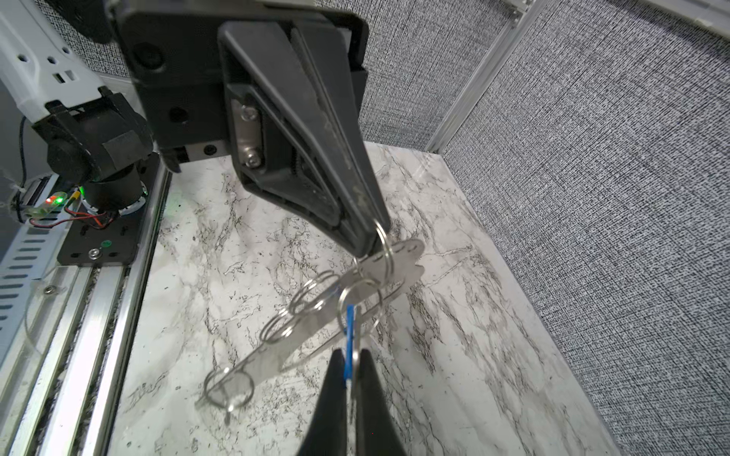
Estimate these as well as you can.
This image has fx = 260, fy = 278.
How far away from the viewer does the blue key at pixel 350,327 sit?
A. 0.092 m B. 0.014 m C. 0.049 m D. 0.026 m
A. 0.092 m

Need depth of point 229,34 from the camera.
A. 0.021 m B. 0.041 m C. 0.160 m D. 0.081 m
D. 0.081 m

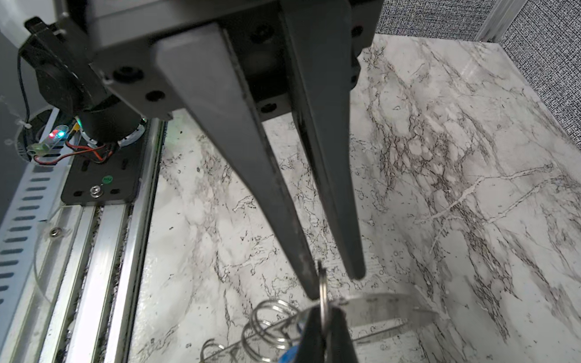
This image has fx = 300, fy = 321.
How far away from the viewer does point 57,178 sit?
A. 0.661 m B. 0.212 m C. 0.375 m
C. 0.375 m

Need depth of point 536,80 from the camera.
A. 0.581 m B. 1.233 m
A. 0.581 m

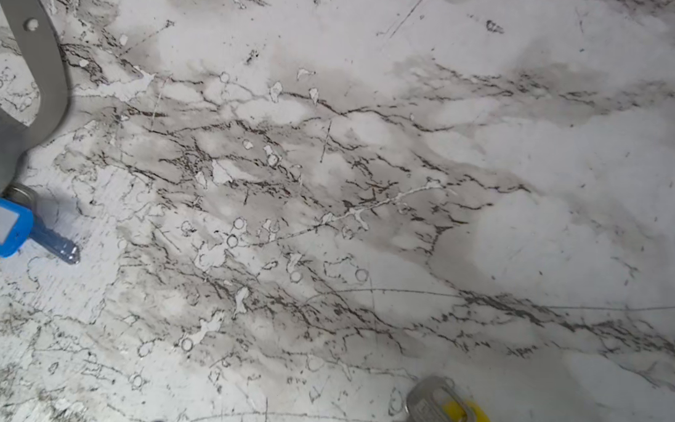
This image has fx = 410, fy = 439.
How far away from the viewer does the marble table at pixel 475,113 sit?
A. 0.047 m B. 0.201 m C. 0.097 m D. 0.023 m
B. 0.201 m

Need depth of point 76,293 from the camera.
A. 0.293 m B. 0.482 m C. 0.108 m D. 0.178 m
D. 0.178 m

